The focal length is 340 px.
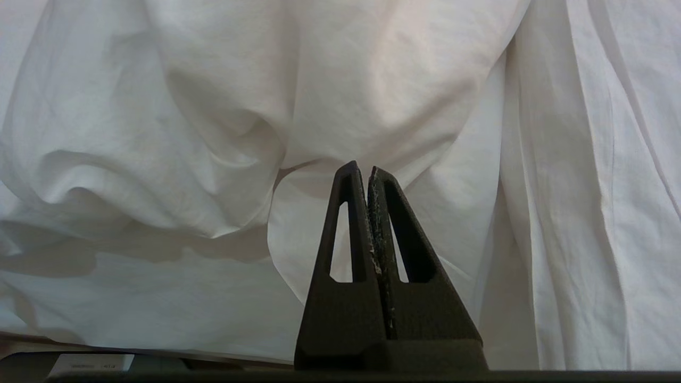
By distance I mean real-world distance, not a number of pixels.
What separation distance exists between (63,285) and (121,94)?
27.3cm

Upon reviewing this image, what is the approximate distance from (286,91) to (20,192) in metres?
0.157

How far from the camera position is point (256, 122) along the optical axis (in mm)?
159

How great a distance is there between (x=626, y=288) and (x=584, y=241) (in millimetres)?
22

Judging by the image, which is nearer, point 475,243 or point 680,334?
point 680,334

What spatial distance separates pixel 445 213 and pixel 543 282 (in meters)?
0.064

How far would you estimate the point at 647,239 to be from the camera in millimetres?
129

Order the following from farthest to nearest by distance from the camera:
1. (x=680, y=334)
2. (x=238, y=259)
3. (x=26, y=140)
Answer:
(x=238, y=259)
(x=26, y=140)
(x=680, y=334)

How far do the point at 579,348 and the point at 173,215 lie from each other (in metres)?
0.196

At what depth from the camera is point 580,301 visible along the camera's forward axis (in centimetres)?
13.1

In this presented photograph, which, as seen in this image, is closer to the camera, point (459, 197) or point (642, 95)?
point (642, 95)

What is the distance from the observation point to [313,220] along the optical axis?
0.624ft

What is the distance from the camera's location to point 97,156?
169 millimetres

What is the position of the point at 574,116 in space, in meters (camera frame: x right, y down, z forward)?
(0.100, -0.033, 0.145)

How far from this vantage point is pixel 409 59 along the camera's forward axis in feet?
0.455

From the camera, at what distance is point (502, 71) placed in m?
0.179

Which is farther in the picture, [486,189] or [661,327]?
[486,189]

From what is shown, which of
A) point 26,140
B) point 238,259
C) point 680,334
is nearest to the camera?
point 680,334

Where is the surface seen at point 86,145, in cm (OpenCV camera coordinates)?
(-12.9, -2.3, 16.7)

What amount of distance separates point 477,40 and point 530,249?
0.096 m

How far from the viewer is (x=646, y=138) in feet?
0.460

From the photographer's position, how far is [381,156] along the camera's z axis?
0.490ft

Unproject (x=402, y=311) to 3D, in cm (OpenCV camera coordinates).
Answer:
(1.3, 2.6, 7.4)
